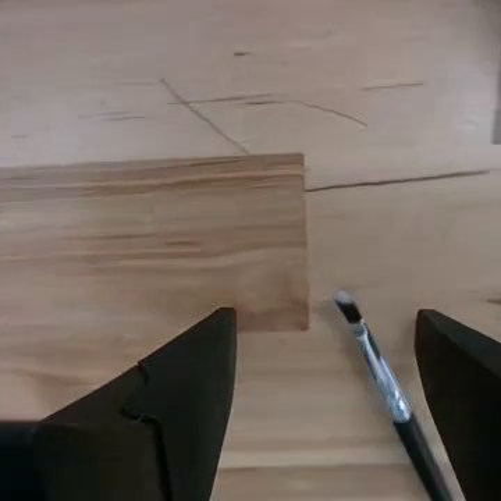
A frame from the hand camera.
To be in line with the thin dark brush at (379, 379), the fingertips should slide 1.8 centimeters to the right.
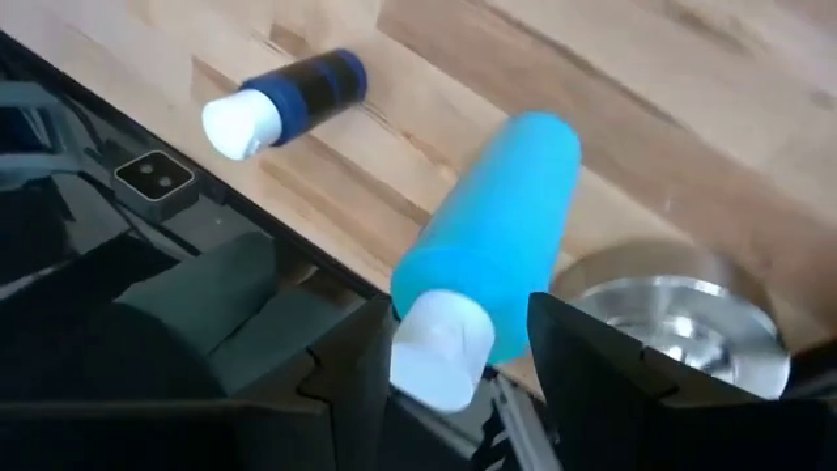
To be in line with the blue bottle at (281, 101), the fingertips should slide 7.7 centimeters to the left.
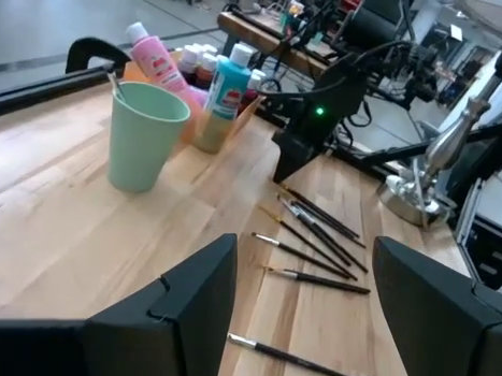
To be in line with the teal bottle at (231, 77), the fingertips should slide 7.2 centimeters to the left.
